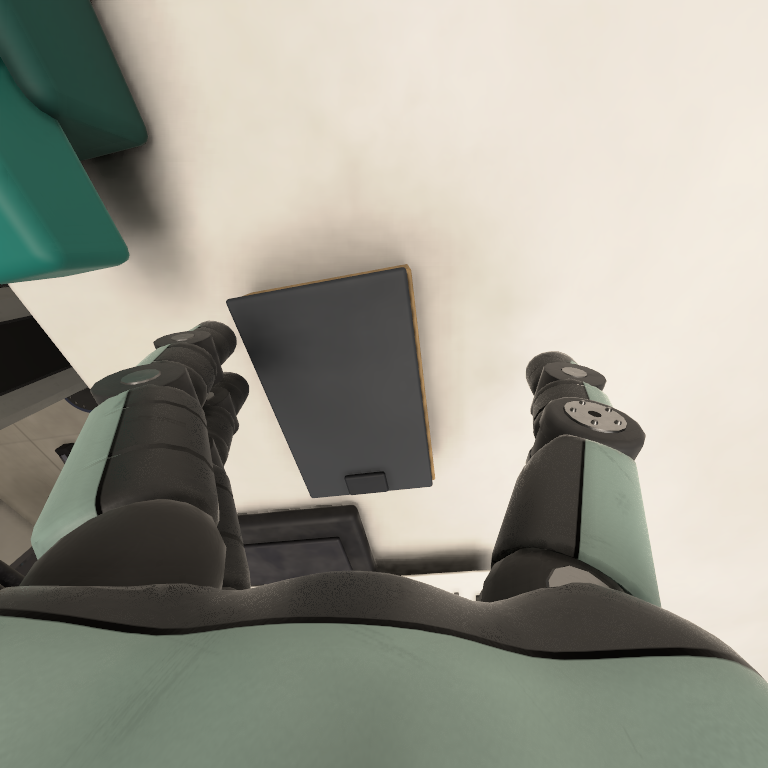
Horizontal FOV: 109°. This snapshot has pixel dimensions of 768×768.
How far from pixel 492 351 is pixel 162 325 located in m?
0.27

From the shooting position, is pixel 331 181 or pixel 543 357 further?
pixel 331 181

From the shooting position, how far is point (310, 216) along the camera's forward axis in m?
0.18

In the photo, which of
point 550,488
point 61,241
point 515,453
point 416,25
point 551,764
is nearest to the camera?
point 551,764

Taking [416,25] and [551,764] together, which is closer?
[551,764]

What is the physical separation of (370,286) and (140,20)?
6.99 inches

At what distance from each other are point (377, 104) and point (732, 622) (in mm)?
817

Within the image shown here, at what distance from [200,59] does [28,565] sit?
1.83 m

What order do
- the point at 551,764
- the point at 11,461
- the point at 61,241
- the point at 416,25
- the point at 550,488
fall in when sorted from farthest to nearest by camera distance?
the point at 11,461
the point at 416,25
the point at 61,241
the point at 550,488
the point at 551,764

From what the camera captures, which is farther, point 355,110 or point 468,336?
point 468,336

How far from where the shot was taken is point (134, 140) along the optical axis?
15.4cm

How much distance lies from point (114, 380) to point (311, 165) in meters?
0.16

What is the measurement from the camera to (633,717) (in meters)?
0.02

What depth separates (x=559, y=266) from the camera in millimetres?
191

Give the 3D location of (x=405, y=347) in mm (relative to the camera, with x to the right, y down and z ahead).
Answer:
(14, -24, 179)

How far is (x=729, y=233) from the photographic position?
17.9cm

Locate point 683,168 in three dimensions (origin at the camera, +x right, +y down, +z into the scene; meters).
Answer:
(0.181, -0.130, 0.164)

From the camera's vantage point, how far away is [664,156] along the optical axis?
161 mm

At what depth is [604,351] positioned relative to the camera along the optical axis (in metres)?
0.22

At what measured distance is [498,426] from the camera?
25.8 centimetres

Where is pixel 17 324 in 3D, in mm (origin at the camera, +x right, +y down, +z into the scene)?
(-878, -143, 649)

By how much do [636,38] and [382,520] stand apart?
41.4cm

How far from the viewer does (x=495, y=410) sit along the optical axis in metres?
0.25
